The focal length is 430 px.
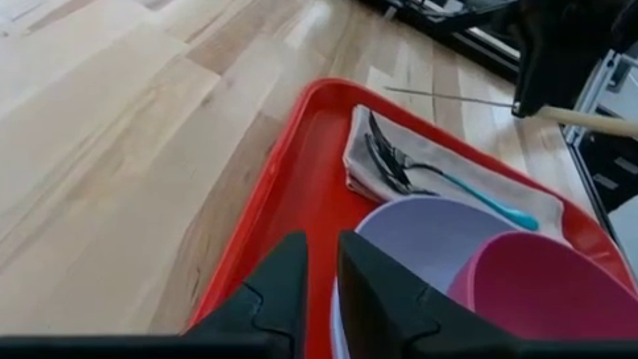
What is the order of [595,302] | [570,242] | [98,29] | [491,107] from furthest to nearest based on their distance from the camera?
[491,107] > [570,242] > [98,29] > [595,302]

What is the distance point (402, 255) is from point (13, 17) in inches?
13.74

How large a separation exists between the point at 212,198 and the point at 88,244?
8.5 centimetres

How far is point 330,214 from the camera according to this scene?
0.325m

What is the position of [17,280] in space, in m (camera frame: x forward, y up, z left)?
(0.197, -0.050, 0.148)

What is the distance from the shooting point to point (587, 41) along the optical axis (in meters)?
0.330

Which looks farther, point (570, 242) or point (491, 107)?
point (491, 107)

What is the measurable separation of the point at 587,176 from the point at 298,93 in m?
0.431

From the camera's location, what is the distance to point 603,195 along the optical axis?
80.5 centimetres

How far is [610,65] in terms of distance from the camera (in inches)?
26.10

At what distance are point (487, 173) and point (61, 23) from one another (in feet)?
1.365

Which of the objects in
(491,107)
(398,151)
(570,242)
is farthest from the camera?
(491,107)

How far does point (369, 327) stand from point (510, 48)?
2.620ft

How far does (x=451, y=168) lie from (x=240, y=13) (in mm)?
284

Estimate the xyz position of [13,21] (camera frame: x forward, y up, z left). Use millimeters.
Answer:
(309, 121, 235)

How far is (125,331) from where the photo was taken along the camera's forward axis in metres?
0.206

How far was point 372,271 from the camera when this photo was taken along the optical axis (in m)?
0.083

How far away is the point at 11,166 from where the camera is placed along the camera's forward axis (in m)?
0.234

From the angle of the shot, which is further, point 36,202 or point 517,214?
point 517,214

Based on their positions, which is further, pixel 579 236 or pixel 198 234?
pixel 579 236

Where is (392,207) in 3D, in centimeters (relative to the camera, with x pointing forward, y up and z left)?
(31.3, -2.0, -5.2)

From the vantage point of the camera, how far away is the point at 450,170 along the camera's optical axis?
1.400 ft

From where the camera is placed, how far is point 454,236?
345 millimetres
